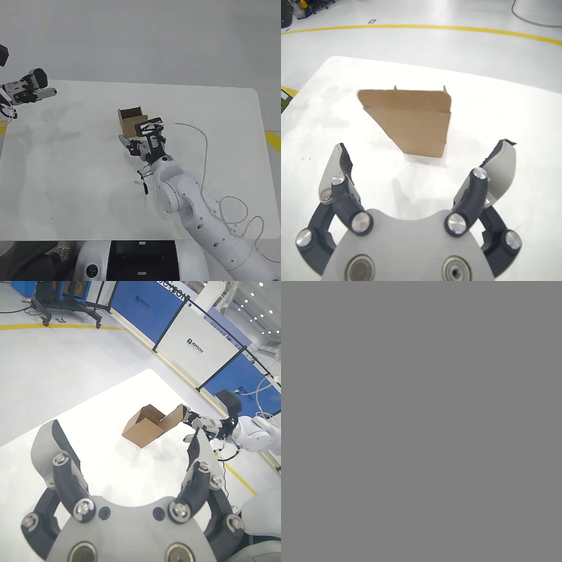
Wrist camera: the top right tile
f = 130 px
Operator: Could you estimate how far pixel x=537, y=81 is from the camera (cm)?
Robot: I'd say 100.5cm.
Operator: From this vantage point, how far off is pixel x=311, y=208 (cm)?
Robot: That's 24.3cm.
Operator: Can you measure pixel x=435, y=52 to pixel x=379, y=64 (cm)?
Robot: Just about 116.3cm.
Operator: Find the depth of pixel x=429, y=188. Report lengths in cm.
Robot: Roughly 23.2cm from the viewpoint.
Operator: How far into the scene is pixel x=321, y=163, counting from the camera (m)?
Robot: Roughly 0.276m.
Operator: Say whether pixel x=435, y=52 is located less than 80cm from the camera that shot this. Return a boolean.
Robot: False
